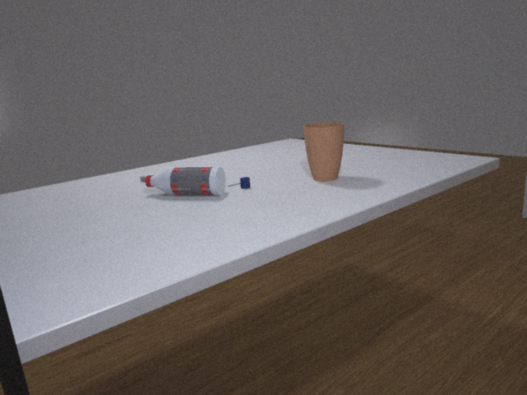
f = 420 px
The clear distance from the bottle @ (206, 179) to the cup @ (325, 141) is 213 mm.
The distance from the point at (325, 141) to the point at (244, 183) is 221 mm.
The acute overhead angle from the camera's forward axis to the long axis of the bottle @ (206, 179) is 73 deg.
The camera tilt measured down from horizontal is 16 deg.
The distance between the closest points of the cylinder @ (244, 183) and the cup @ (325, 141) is 155 mm.
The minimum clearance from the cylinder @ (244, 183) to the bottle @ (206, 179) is 38 mm.
